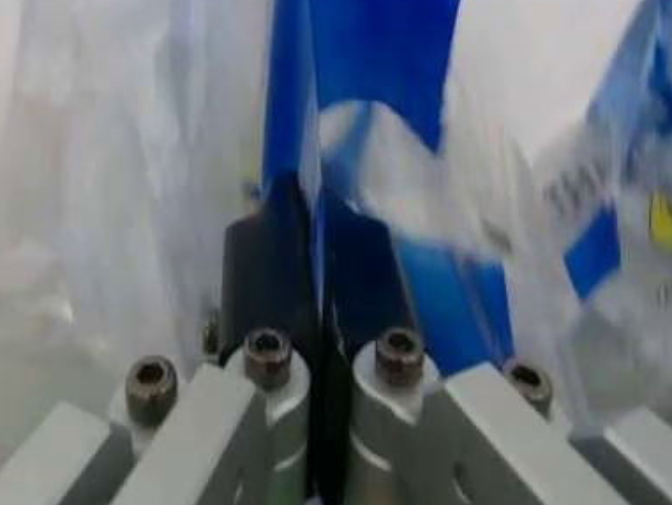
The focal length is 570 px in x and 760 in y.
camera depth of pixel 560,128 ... 66.0 centimeters
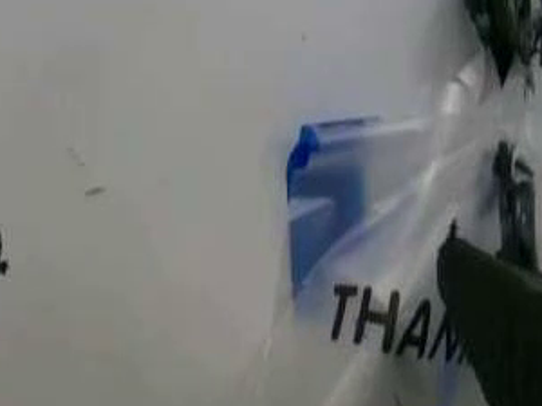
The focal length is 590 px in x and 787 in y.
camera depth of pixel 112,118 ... 35.4 centimeters
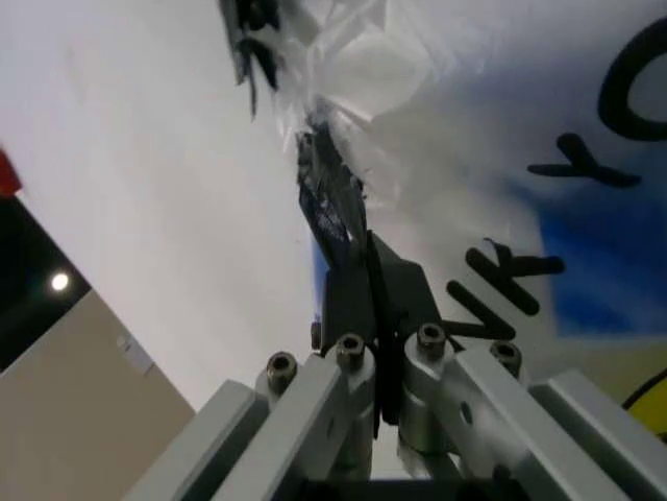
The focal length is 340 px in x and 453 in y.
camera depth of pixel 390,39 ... 17.1 centimeters
